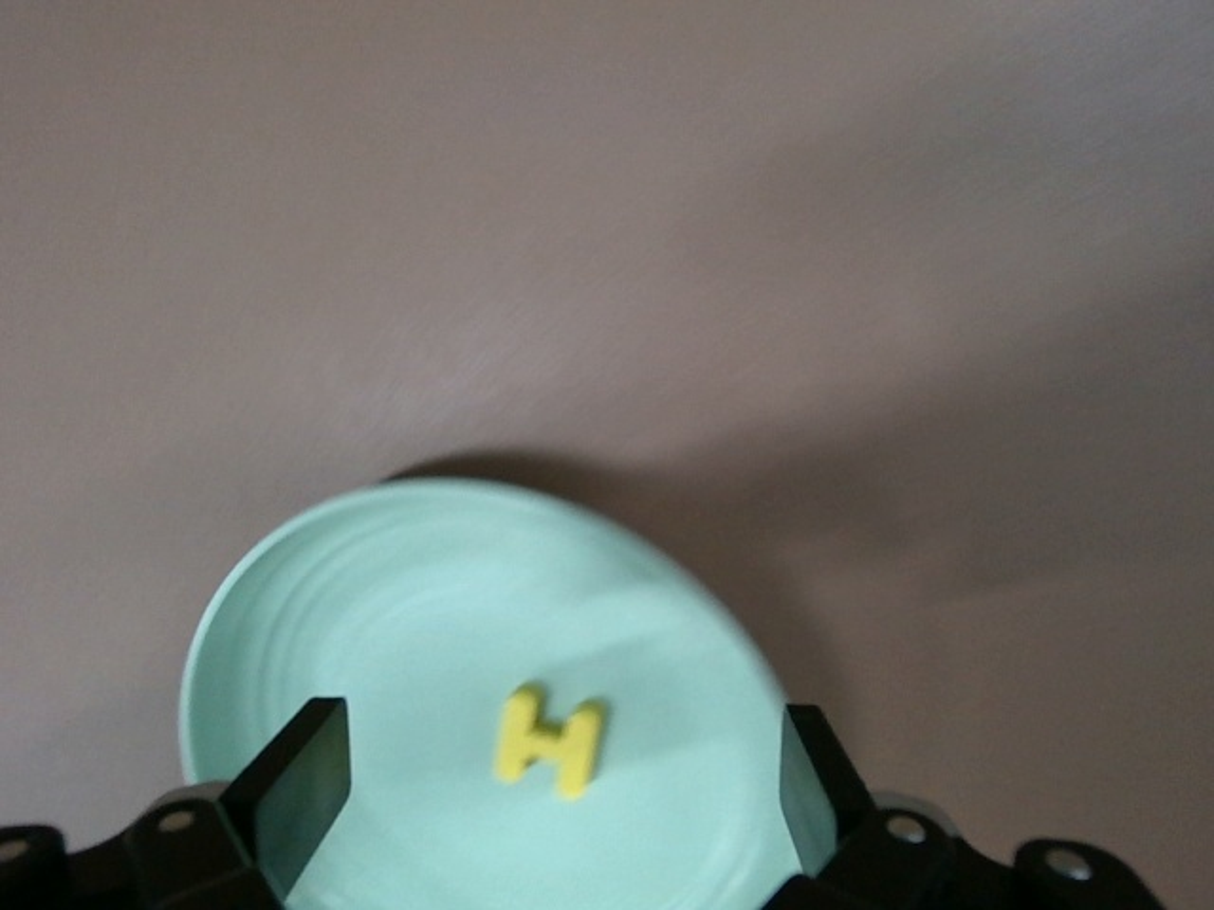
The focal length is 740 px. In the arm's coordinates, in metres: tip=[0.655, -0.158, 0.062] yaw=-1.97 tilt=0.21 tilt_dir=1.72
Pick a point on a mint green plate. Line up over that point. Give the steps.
Mint green plate: at (414, 598)
Spot straight below the gripper: (614, 630)
Gap right in the image ≈ -0.065 m
Gap up in the image ≈ 0.006 m
Image right, in the arm's axes = (cos(yaw), sin(yaw)) = (cos(-1.97), sin(-1.97)) = (-0.389, -0.921)
Image up, in the arm's axes = (-sin(yaw), cos(yaw)) = (0.921, -0.389)
Move = gap right * image right + gap up * image up = -0.065 * (-0.389, -0.921) + 0.006 * (0.921, -0.389) = (0.031, 0.058) m
Target = tip + move = (0.655, -0.158) + (0.031, 0.058) = (0.686, -0.100) m
Length of the move = sqrt(0.031^2 + 0.058^2) = 0.066 m
Lined up before the move (within 0.02 m)? 0.066 >= 0.02, so no
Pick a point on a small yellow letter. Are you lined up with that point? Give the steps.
Small yellow letter: at (528, 740)
Spot straight below the gripper: (614, 630)
Gap right in the image ≈ -0.028 m
Gap up in the image ≈ -0.038 m
Image right, in the arm's axes = (cos(yaw), sin(yaw)) = (cos(-1.97), sin(-1.97)) = (-0.389, -0.921)
Image up, in the arm's axes = (-sin(yaw), cos(yaw)) = (0.921, -0.389)
Move = gap right * image right + gap up * image up = -0.028 * (-0.389, -0.921) + (-0.038) * (0.921, -0.389) = (-0.024, 0.041) m
Target = tip + move = (0.655, -0.158) + (-0.024, 0.041) = (0.631, -0.117) m
Length of the move = sqrt((-0.024)^2 + 0.041^2) = 0.048 m
Lined up (within 0.02 m)? 0.048 >= 0.02, so no
